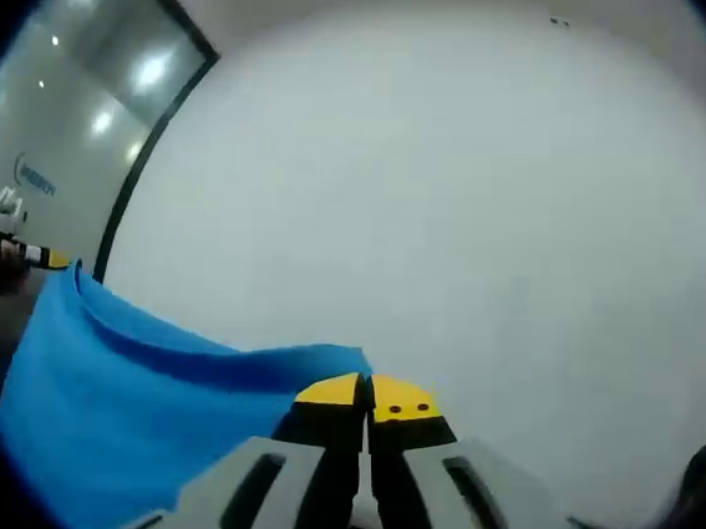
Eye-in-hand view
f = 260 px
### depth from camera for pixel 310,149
0.511m

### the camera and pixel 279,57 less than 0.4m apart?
no

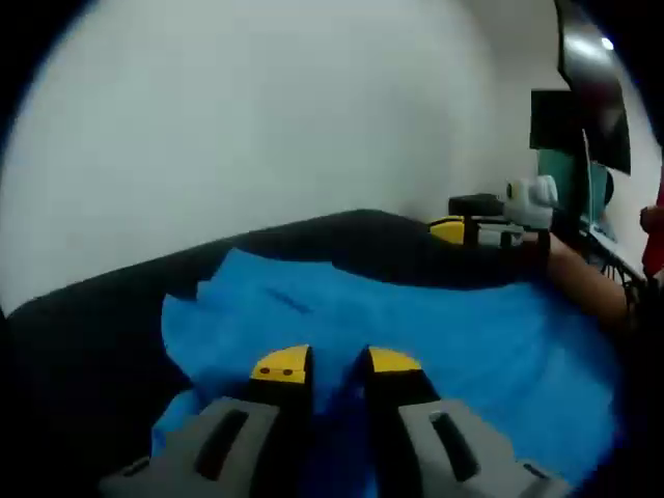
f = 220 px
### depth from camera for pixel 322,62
0.405m

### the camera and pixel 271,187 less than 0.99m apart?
yes

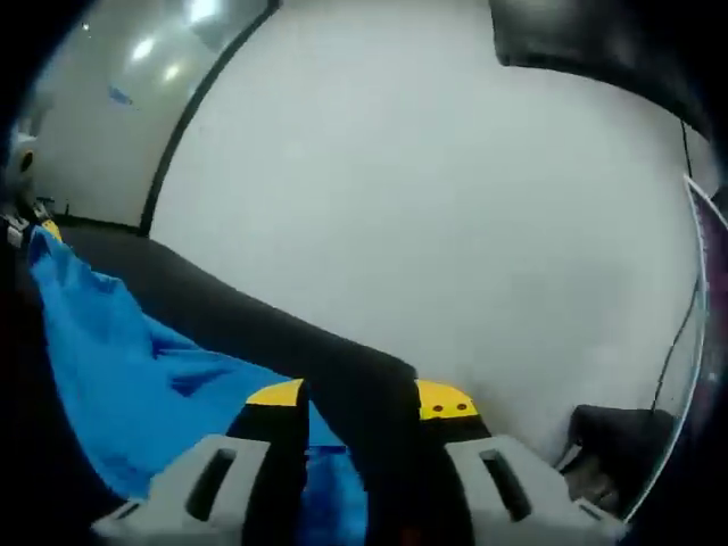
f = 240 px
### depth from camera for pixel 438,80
0.606m

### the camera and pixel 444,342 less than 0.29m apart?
no

